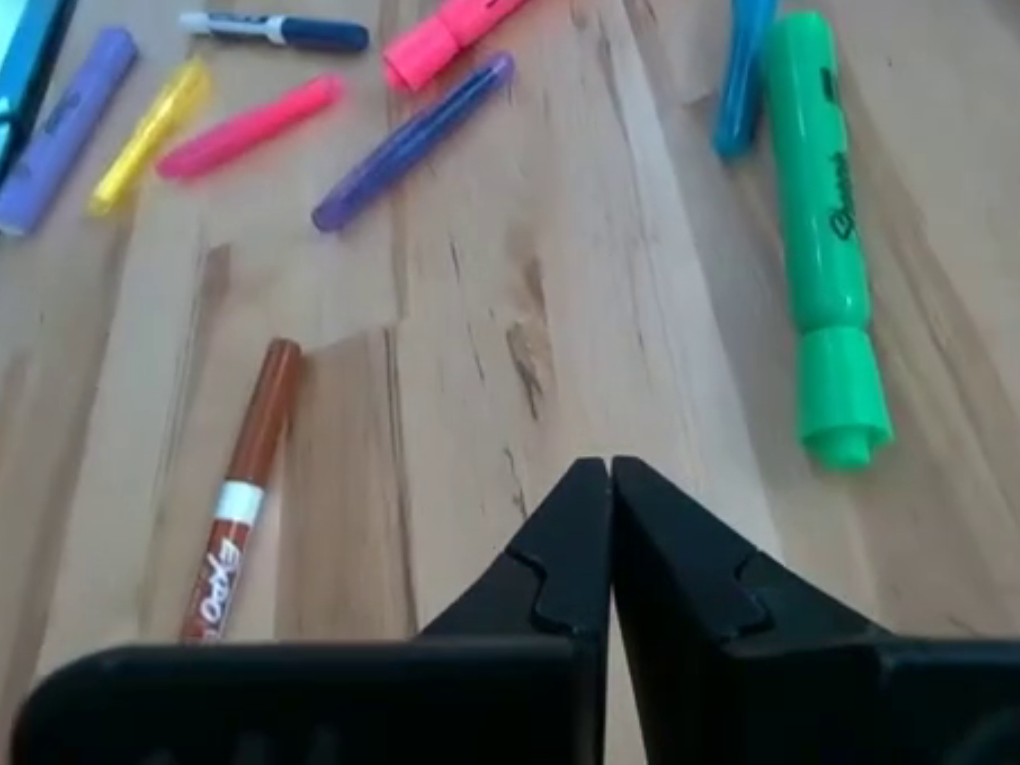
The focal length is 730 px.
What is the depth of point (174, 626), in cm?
20.6
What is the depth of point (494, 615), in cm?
6.1
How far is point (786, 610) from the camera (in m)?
0.062
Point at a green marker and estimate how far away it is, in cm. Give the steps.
Location: (843, 424)
Edges: (785, 247), (856, 236)
Span in pixels = sqrt((856 - 785)**2 + (247 - 236)**2) = 72 px
True span ~ 1.6 cm
Depth = focal length * true span / span in pixels = 730 * 1.6 / 72 = 16.2 cm
